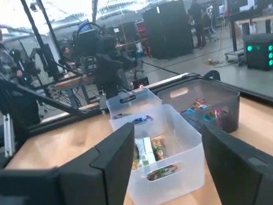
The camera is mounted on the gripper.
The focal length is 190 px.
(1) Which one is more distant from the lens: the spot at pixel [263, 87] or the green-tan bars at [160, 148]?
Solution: the spot at pixel [263, 87]
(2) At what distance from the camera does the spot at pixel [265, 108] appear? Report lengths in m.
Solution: 0.451 m
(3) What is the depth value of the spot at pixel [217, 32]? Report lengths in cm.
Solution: 455.0 cm
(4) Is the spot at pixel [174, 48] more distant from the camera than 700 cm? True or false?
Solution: false
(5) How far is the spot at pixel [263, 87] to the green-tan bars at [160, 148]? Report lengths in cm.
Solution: 328.1 cm
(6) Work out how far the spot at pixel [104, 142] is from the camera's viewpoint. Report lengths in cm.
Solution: 8.1 cm
